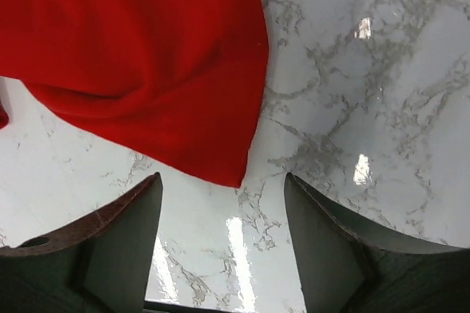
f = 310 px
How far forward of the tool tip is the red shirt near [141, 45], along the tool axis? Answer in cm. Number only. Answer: 4.1
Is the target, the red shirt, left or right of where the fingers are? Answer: left
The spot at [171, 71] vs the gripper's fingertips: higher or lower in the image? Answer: higher
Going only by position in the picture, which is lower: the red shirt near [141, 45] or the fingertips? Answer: the fingertips
